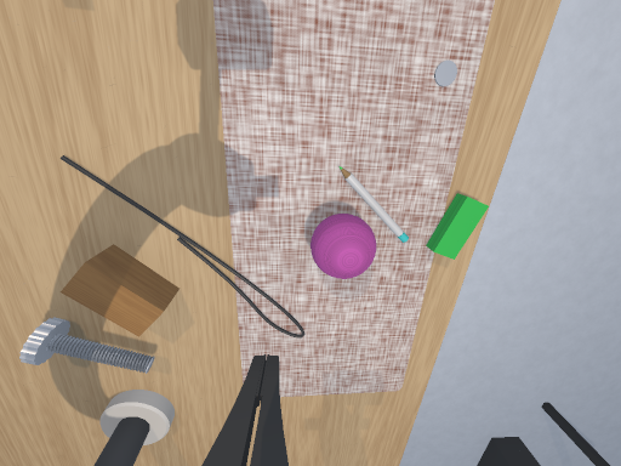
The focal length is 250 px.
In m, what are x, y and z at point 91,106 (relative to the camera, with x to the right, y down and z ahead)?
(-0.197, -0.114, 0.228)

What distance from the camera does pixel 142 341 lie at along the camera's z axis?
32.5 cm

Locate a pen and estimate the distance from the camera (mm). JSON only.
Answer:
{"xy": [374, 205], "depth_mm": 273}

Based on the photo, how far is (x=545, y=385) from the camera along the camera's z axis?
1.600 m

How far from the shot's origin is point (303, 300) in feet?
1.055

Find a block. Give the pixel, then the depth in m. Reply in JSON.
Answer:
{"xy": [121, 290], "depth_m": 0.250}

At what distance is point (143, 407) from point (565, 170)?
1592 mm

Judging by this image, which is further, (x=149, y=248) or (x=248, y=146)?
(x=149, y=248)

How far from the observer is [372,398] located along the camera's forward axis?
0.401m

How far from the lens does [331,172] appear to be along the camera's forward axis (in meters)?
0.266

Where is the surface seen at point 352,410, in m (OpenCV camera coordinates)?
(0.067, 0.286, 0.408)

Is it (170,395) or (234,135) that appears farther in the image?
(170,395)

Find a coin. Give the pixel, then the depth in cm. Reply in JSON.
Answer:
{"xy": [445, 73], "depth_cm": 23.9}

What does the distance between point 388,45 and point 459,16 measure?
0.216ft

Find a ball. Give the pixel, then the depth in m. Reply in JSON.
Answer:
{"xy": [343, 245], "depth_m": 0.228}

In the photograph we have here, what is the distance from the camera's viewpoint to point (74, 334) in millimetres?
313

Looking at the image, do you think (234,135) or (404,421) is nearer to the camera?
(234,135)

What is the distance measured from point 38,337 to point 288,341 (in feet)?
0.883

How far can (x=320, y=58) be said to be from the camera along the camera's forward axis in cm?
22.8

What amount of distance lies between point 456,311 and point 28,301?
60.20 inches

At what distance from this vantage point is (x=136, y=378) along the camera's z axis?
0.346 m

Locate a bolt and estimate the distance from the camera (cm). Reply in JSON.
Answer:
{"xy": [66, 345], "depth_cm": 28.2}
